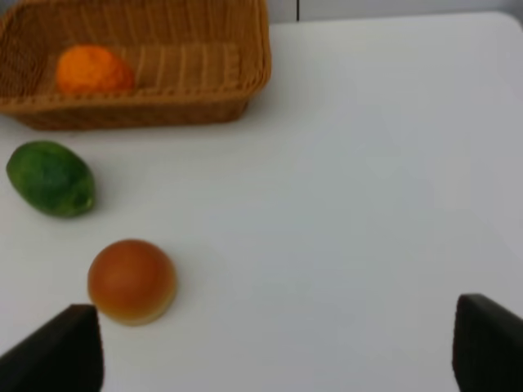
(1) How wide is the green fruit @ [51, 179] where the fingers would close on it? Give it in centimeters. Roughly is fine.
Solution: Probably around 6 cm.
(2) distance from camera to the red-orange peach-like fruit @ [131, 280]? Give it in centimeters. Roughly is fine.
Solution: 36 cm.
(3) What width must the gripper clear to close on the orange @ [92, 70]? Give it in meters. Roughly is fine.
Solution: Around 0.07 m across.
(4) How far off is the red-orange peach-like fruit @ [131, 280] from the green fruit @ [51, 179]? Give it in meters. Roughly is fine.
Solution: Best guess: 0.13 m.
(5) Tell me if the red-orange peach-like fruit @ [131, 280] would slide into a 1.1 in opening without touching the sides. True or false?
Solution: False
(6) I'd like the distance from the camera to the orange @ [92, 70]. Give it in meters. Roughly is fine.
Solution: Somewhere near 0.47 m.
